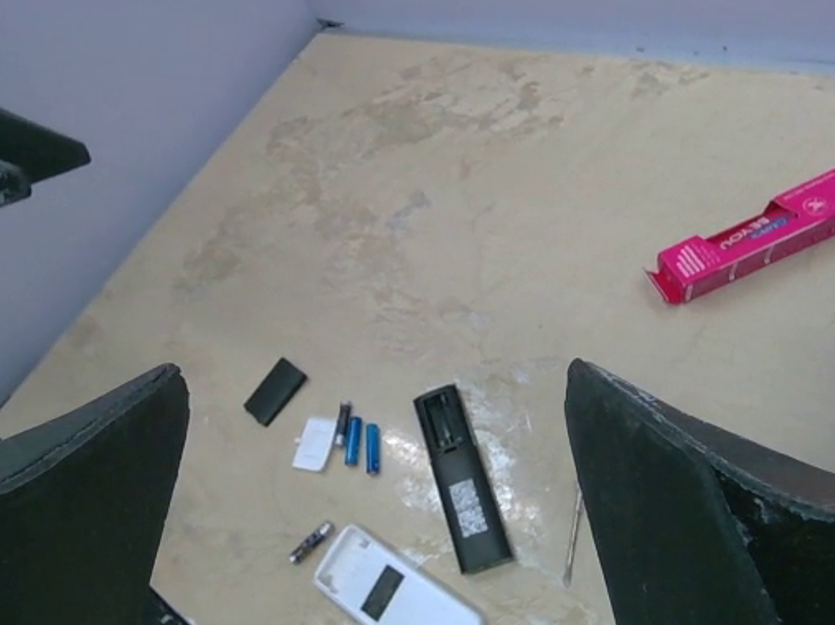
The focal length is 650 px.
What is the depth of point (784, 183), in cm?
54.8
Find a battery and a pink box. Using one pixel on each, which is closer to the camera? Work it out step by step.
Battery: pixel (372, 427), depth: about 56.5 cm
Pink box: pixel (834, 202), depth: about 48.6 cm
Comparison: 48.6 < 56.5
Closer to the camera: pink box
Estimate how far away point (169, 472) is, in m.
0.136
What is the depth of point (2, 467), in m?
0.085
